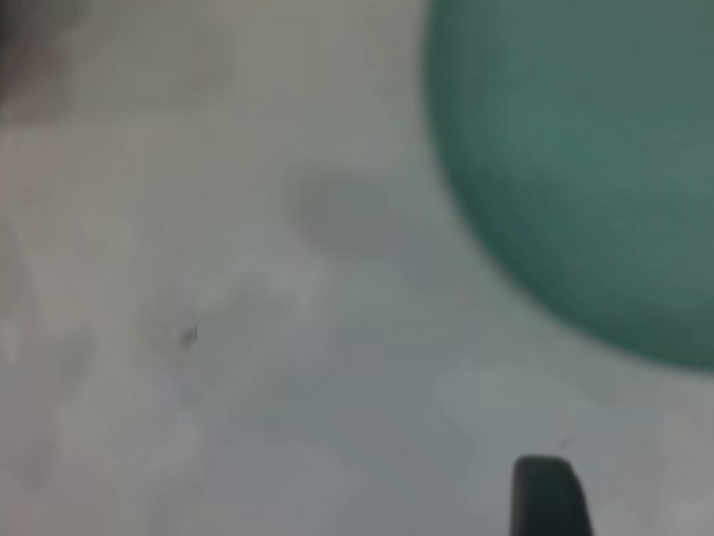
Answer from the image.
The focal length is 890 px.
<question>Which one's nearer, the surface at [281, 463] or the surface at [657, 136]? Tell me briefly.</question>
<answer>the surface at [657, 136]</answer>
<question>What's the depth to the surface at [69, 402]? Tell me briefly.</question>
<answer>It's 398 mm away.</answer>
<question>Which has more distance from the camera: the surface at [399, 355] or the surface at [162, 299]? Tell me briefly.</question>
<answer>My answer is the surface at [162, 299].</answer>
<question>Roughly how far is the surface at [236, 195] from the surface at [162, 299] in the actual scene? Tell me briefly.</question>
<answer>Approximately 56 mm.</answer>
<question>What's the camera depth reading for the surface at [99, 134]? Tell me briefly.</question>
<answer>Roughly 402 mm from the viewpoint.</answer>
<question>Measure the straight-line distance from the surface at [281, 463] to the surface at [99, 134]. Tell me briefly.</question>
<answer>Somewhere around 170 mm.</answer>
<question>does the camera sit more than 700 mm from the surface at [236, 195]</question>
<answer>no</answer>
